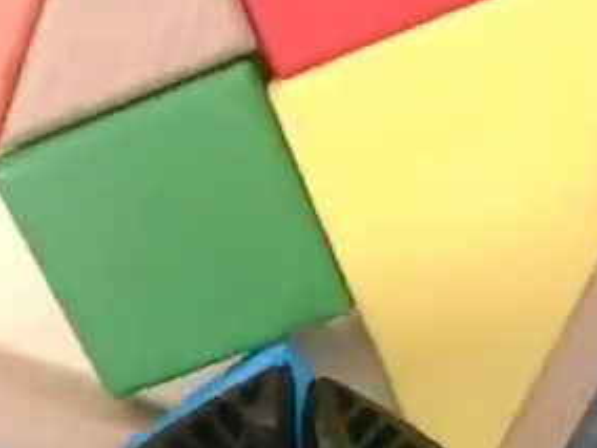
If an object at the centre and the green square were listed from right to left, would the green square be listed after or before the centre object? after
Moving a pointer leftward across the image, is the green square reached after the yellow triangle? yes
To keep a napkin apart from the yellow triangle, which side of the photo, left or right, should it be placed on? left
